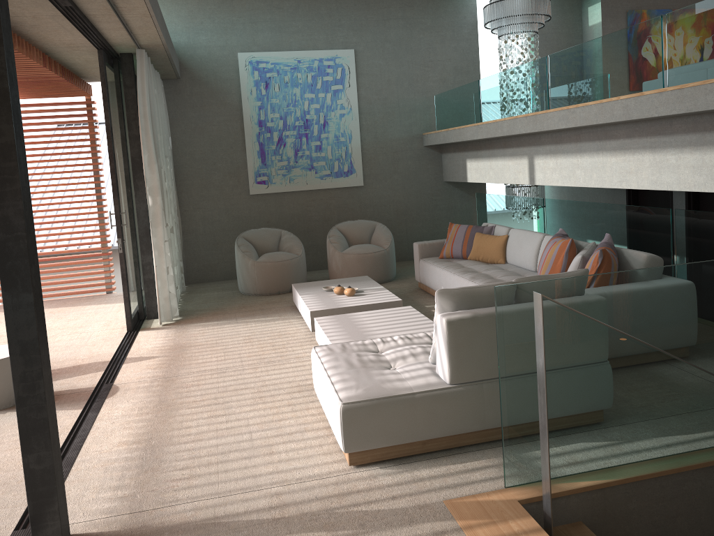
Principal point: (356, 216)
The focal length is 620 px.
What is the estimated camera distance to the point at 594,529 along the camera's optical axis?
2.94 meters

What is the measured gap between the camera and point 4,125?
8.30 ft

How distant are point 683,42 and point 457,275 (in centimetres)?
288

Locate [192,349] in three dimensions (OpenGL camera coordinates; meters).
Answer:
(-1.51, -1.22, -5.65)

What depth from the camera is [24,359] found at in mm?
2607

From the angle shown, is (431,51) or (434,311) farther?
(431,51)

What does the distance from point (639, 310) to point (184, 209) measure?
278 inches

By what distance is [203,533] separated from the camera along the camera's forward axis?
2.75m

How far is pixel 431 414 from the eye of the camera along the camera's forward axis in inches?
128

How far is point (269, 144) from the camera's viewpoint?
9067 mm

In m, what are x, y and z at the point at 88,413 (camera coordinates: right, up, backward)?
(-1.85, -1.36, -4.26)

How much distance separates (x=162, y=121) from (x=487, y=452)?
6079 millimetres

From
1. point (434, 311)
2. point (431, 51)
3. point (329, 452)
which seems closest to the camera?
point (329, 452)

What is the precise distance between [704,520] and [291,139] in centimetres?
714

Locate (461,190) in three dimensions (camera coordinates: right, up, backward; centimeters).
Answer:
(166, 41, -981)

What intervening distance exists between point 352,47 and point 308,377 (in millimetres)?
5951

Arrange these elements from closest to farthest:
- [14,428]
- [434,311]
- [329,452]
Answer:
[329,452], [14,428], [434,311]

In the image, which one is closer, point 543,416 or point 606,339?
point 543,416

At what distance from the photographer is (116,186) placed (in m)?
6.31

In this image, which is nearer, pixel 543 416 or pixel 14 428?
pixel 543 416

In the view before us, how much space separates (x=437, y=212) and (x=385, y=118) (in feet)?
5.52

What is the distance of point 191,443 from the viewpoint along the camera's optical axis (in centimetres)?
368

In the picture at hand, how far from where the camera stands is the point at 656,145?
4.96 metres
